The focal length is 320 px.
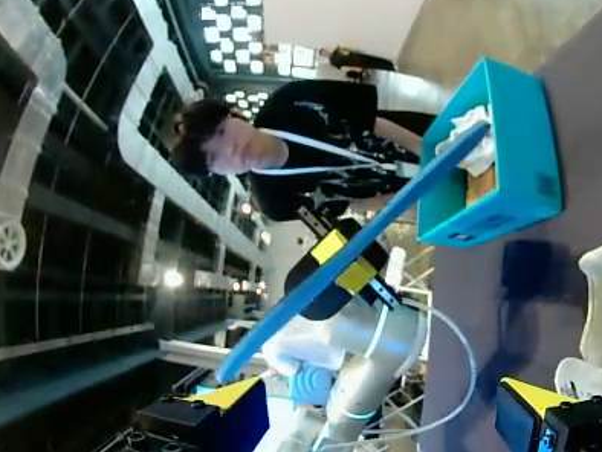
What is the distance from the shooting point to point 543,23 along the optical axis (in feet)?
4.412

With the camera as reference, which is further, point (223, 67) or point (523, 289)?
point (223, 67)

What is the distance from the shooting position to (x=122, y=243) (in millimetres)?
5590

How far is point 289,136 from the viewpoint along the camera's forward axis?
2.858ft

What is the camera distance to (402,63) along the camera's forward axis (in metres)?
5.120

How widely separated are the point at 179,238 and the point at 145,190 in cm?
158.4

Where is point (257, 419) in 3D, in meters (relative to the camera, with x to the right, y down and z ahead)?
(-0.020, 0.070, 0.105)

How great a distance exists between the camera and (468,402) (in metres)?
0.599

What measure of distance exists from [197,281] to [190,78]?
4825 millimetres

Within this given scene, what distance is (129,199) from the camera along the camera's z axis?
567.8cm

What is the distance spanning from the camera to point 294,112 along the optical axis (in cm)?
86.6

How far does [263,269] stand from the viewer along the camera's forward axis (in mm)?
7919

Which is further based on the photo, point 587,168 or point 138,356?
point 138,356

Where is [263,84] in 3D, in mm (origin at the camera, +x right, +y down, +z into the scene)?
(-1063, -3413, 7310)

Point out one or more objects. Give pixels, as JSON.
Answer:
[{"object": "insole", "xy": [346, 251]}]

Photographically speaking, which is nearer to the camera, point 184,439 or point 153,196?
point 184,439

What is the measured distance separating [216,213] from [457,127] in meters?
7.810

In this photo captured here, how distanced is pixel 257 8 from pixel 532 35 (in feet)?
18.043
